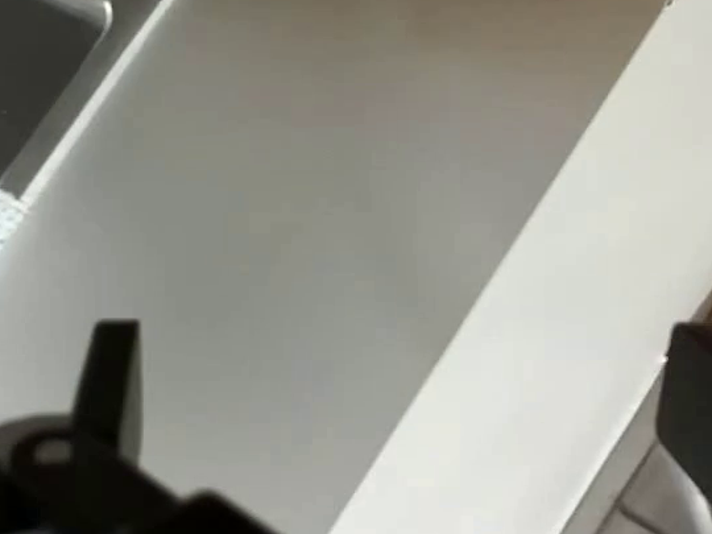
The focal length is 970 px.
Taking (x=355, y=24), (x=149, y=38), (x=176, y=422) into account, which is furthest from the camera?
(x=149, y=38)

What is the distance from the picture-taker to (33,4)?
457mm

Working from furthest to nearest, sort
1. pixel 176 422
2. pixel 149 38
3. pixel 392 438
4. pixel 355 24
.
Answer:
1. pixel 149 38
2. pixel 355 24
3. pixel 176 422
4. pixel 392 438

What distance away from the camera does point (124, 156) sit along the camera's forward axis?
42.5 cm

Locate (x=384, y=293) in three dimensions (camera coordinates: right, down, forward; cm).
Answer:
(0.9, 0.9, 35.2)

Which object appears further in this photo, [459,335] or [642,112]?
[642,112]

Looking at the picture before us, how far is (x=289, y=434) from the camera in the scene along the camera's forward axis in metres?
0.345

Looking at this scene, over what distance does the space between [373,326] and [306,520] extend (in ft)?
0.233

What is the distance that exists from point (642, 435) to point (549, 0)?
0.285 meters

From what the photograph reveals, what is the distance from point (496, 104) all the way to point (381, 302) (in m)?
0.084

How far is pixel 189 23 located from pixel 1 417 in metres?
0.197

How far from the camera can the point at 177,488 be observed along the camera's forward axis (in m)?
0.355

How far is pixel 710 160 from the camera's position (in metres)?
0.474

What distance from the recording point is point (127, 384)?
5.20 inches

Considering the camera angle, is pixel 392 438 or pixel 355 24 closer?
pixel 392 438

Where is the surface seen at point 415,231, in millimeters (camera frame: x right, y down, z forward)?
(21, -13, 356)

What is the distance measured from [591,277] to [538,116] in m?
0.089

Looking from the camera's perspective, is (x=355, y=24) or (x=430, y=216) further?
(x=355, y=24)

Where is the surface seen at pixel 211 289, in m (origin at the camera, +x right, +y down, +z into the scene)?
(-0.058, 0.009, 0.381)

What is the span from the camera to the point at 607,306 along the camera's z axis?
44.4 cm

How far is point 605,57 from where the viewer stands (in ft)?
1.159

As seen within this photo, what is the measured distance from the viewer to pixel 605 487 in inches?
21.82

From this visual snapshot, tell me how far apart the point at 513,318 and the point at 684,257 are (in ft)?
0.592
